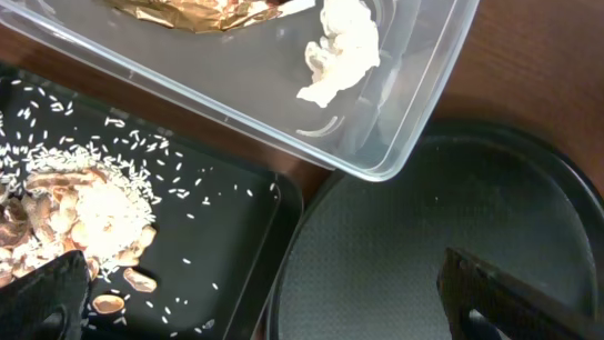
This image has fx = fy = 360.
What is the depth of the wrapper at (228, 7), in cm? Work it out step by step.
Actual size ≈ 15.3 cm
Opposite edges: (109, 4), (303, 10)
Apparent size = sqrt((303 - 109)^2 + (10 - 4)^2) = 194 px
Depth = focal length * actual size / apparent size = 360 * 15.3 / 194 = 28.4 cm
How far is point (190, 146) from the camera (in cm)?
30.5
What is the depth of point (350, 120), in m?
0.32
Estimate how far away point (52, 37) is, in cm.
28.9
